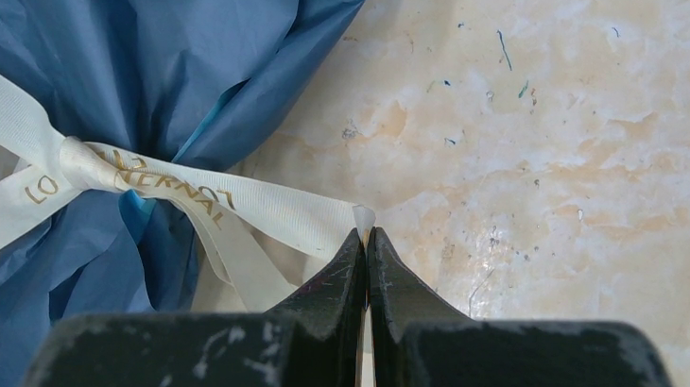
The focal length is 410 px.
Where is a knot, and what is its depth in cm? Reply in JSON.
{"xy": [88, 171], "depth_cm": 17.7}
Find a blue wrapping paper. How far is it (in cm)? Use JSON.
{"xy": [165, 44], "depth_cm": 18.5}
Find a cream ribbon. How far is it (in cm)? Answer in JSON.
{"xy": [307, 219], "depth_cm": 17.1}
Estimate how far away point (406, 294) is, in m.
0.09
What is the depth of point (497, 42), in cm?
23.7
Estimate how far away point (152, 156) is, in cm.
19.4
